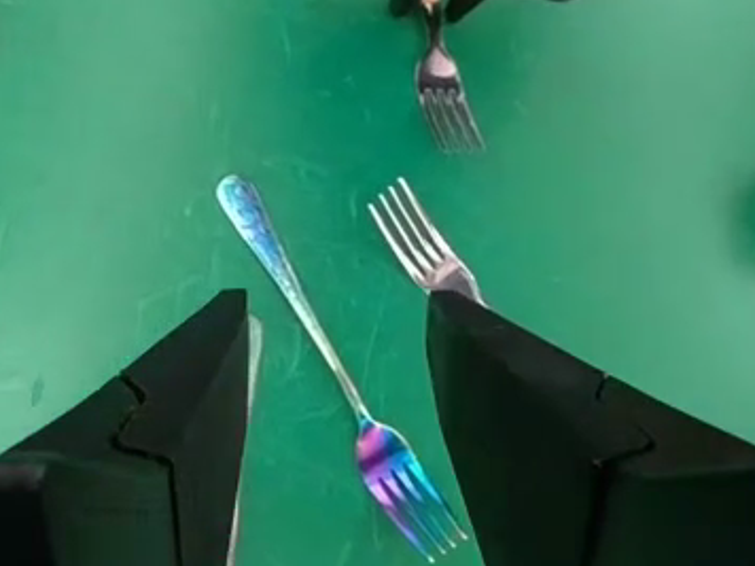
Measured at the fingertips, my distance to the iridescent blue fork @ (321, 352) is 19.5 cm.
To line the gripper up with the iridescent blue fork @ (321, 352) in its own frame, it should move 0.9 cm to the right and 10.8 cm down.
